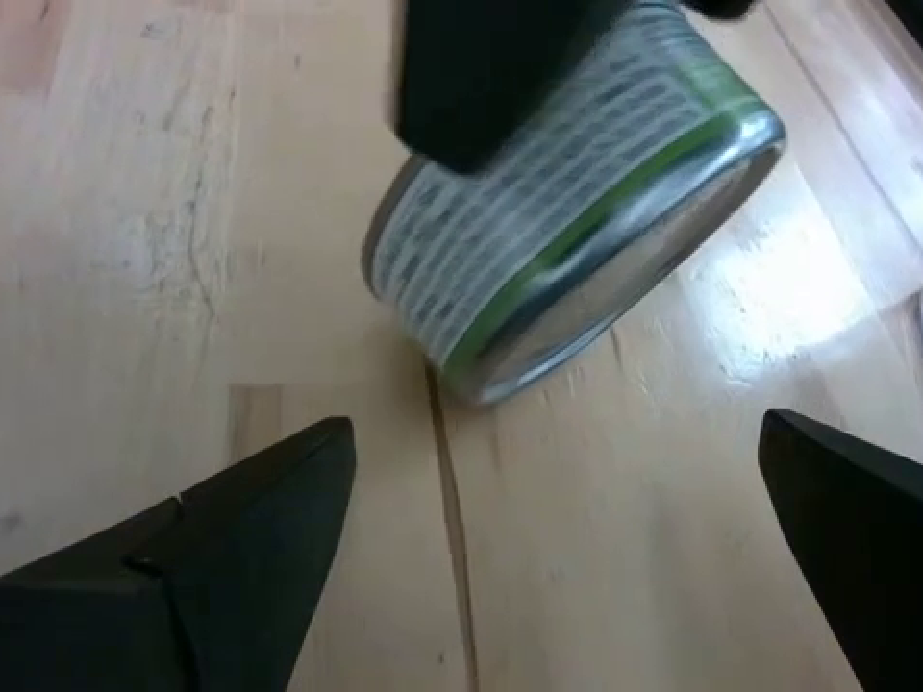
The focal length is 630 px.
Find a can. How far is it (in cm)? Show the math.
Location: (514, 252)
Endpoints: (404, 328), (729, 67)
Span in pixels = √((729 - 404)² + (328 - 67)²) = 417 px
True span ≈ 7.4 cm
Distance = focal length · true span / span in pixels = 630 · 7.4 / 417 = 11.2 cm
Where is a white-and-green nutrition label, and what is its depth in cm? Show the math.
Location: (468, 229)
Endpoints: (387, 303), (707, 46)
Span in pixels = √((707 - 387)² + (303 - 46)²) = 410 px
True span ≈ 7.3 cm
Distance = focal length · true span / span in pixels = 630 · 7.3 / 410 = 11.2 cm
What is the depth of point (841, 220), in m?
0.260
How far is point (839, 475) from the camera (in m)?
0.085
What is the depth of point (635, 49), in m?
0.102
